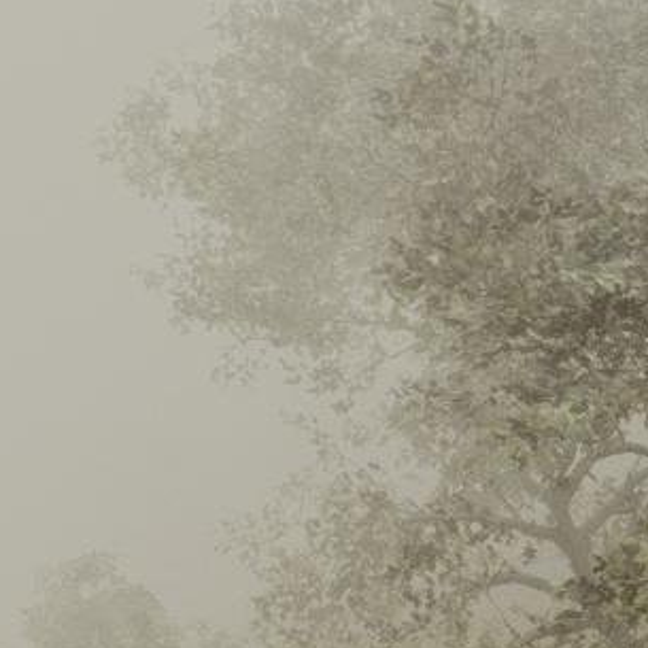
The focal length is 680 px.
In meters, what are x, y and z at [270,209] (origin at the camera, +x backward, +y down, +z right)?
(-13.69, -2.38, -1.00)

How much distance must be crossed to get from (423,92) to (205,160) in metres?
3.78

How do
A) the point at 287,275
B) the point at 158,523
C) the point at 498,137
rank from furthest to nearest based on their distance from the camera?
the point at 158,523
the point at 287,275
the point at 498,137

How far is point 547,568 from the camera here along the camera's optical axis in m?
30.1

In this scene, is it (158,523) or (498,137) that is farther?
(158,523)

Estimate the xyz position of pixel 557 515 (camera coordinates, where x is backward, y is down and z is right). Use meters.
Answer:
(-12.51, 3.49, 4.39)

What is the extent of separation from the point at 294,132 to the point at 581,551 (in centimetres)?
918

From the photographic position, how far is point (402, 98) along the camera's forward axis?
7624 mm

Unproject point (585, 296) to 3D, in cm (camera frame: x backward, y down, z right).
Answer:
(-775, -36, 311)

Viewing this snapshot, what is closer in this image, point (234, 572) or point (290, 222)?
point (290, 222)

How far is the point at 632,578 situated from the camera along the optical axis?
720 centimetres

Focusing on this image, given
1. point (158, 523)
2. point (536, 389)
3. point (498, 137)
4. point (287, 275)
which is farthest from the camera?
point (158, 523)

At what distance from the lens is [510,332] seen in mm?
7052

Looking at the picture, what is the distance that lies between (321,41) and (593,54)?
4.20 meters
